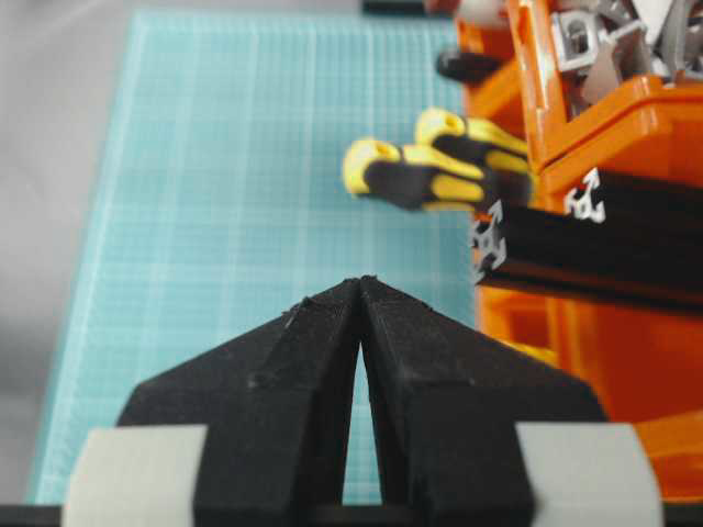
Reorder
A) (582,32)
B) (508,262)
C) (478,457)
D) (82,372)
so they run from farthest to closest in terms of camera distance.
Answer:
1. (82,372)
2. (582,32)
3. (508,262)
4. (478,457)

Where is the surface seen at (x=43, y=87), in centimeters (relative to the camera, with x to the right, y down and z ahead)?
(-23.2, -14.3, 54.5)

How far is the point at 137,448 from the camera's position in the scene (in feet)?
0.251

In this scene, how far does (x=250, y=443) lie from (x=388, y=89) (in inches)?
19.82

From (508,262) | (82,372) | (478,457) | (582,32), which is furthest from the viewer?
(82,372)

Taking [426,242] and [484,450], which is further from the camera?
[426,242]

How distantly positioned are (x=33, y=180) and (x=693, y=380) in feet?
1.475

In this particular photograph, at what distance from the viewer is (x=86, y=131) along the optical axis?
20.95 inches

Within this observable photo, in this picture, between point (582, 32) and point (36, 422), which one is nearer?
point (582, 32)

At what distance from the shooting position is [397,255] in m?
0.500

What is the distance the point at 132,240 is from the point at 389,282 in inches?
7.10

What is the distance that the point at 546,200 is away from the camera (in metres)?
0.250

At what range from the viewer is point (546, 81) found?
0.884 feet

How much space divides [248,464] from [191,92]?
1.665 ft

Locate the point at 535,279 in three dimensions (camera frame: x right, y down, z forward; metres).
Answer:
(0.057, 0.002, 0.217)

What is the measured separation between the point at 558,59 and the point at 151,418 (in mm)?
241

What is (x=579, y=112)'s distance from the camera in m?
0.270

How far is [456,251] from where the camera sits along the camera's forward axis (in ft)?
1.652

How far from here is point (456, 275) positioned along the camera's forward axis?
497 mm

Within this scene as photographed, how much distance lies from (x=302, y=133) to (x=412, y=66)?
0.106 m

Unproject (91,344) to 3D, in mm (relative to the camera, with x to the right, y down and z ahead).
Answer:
(-167, 46, 467)

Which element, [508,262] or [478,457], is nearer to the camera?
[478,457]

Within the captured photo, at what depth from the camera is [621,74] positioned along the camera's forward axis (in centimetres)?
26.0
